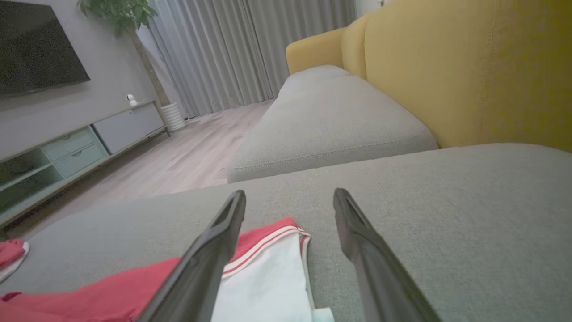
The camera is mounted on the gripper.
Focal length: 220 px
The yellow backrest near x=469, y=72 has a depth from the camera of 42.2 centimeters.
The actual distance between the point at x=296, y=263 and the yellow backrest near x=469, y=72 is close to 50.7 centimeters.
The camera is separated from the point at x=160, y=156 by 219.2 centimeters.
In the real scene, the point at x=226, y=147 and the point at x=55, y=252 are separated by 158.3 centimeters, point to point.
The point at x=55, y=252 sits 35.9 centimeters from the camera.
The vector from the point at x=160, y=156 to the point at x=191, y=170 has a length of 80.2 centimeters.
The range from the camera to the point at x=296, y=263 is 19.8 centimeters.
